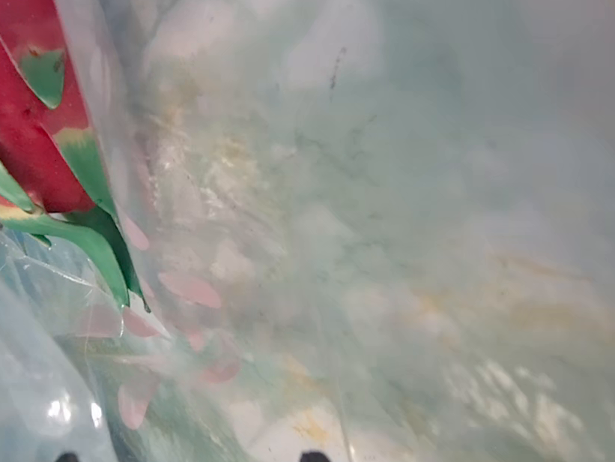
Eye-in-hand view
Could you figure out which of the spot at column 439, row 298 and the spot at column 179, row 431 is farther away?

The spot at column 179, row 431

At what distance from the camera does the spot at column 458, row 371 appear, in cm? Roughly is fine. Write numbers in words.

Fourteen centimetres

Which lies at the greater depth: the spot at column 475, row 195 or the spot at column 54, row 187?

The spot at column 54, row 187

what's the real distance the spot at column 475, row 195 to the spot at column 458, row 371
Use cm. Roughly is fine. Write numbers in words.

Four centimetres

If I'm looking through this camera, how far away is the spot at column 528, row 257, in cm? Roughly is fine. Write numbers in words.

Twelve centimetres

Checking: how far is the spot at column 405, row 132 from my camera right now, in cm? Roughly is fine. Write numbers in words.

Thirteen centimetres

